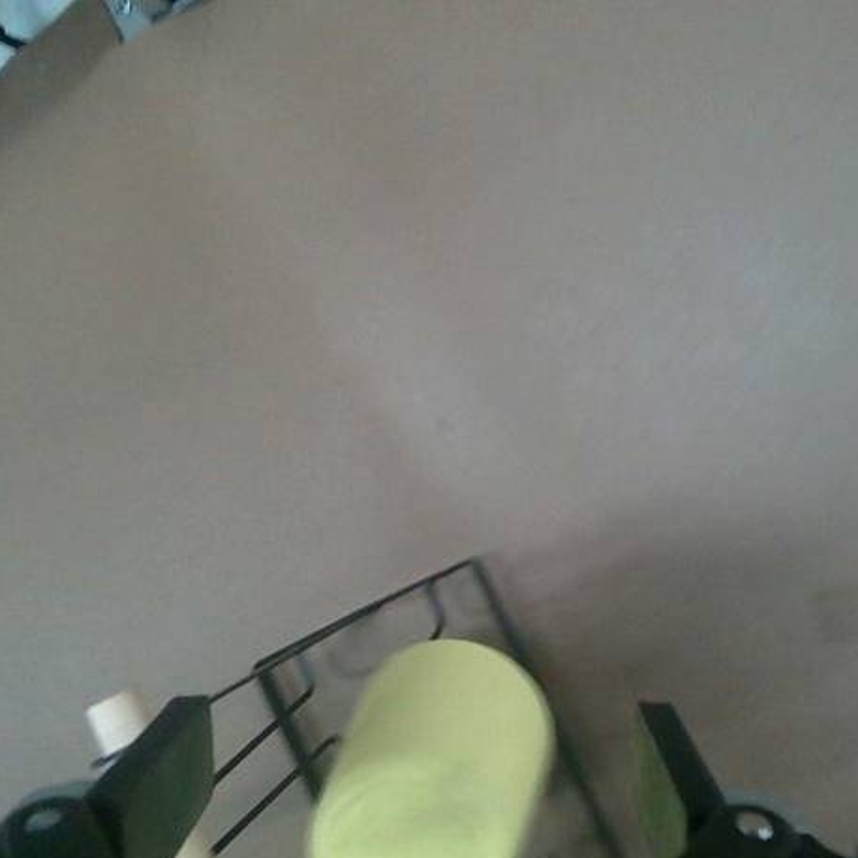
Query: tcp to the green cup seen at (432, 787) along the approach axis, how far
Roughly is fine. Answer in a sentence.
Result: The forward offset of the green cup seen at (432, 787) from the gripper's fingertips along the approach axis is 18 mm.
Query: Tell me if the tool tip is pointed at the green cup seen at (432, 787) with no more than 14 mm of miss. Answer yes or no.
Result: No
